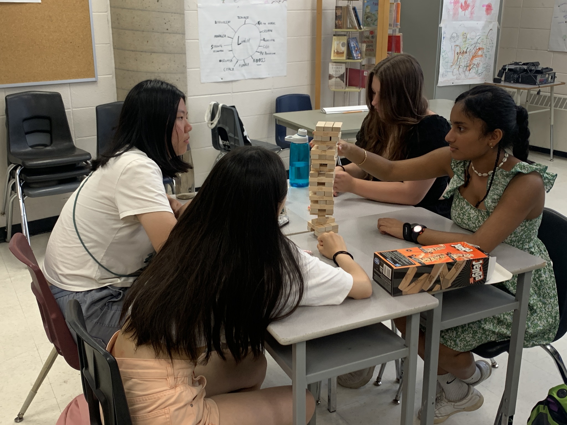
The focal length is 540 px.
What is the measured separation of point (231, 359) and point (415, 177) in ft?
3.37

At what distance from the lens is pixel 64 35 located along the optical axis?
368 centimetres

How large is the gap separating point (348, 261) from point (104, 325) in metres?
0.78

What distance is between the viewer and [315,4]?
4.75m

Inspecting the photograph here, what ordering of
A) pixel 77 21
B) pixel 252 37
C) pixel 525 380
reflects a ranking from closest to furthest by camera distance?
pixel 525 380, pixel 77 21, pixel 252 37

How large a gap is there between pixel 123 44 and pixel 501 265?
3.08 m

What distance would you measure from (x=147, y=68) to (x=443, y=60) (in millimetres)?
3025

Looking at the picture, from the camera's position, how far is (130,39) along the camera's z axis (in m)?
3.75

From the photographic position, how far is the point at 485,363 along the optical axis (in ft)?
6.73

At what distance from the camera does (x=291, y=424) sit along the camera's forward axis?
4.89ft

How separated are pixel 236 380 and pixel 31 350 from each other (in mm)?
1310

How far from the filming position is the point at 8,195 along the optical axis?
139 inches

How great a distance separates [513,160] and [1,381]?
2.18 metres

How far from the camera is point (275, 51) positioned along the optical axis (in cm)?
467

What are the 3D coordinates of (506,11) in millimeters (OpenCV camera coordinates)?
(2484, -2235, 6059)

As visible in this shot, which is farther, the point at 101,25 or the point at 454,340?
the point at 101,25

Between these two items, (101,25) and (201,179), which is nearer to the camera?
(101,25)

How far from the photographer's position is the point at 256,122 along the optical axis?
477cm

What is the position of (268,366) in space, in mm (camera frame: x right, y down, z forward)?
(-66, 684, 2422)

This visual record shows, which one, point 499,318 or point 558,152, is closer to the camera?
point 499,318

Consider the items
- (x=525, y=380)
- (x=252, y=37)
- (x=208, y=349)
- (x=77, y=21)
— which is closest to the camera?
(x=208, y=349)

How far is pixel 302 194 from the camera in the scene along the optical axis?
7.78 feet

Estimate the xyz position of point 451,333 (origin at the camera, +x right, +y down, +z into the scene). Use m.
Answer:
(0.56, 0.41, 1.83)
